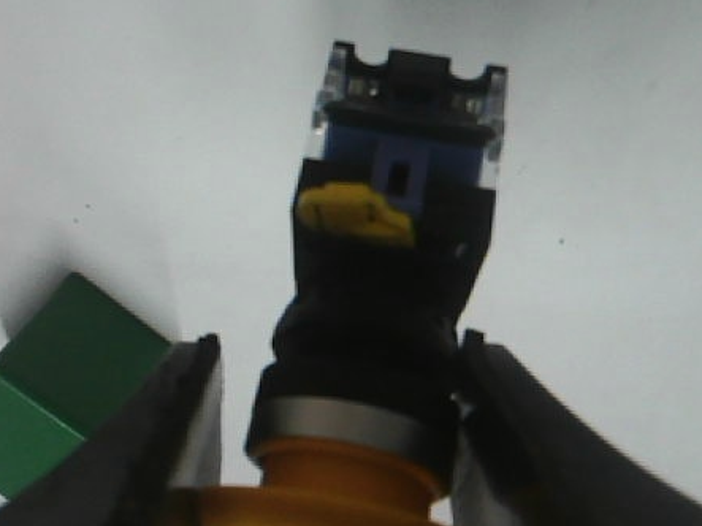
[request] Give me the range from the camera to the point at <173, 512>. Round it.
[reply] 9 centimetres
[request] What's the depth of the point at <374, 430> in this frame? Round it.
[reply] 10 centimetres
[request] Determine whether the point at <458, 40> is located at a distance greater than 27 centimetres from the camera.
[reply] nope
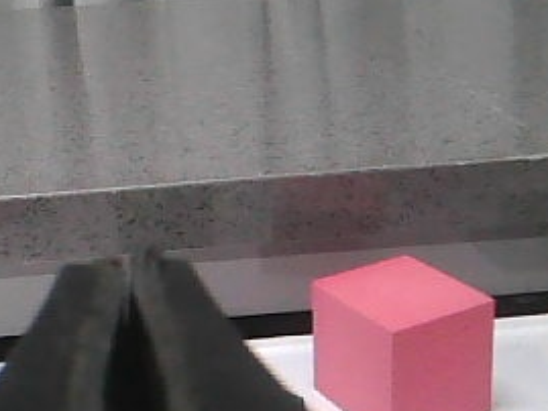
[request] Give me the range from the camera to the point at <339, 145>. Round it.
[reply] 59 centimetres
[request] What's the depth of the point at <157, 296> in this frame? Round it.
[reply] 11 centimetres
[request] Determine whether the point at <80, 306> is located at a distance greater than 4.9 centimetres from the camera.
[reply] yep
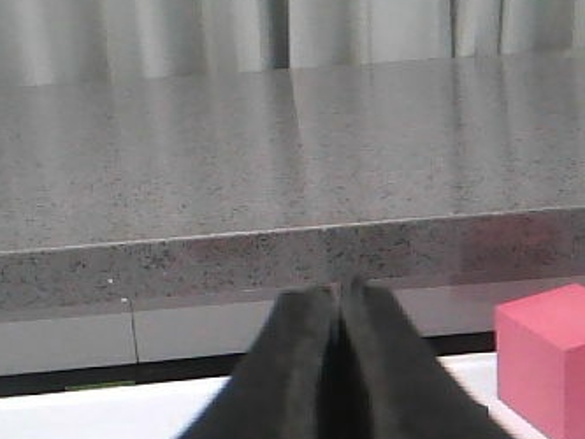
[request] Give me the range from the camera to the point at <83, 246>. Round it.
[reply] 54 centimetres
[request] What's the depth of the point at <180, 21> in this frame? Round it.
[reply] 114 centimetres
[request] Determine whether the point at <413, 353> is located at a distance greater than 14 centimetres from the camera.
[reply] nope
